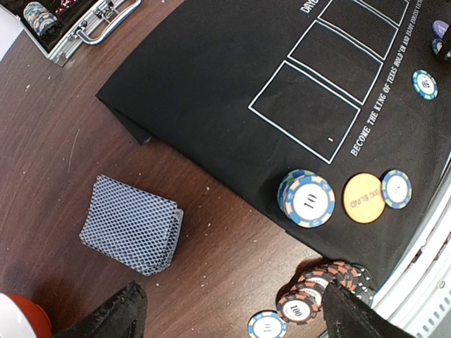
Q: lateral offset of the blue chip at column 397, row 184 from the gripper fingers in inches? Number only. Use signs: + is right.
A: 6.5
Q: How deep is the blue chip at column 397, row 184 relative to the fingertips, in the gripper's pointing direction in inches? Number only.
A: 4.7
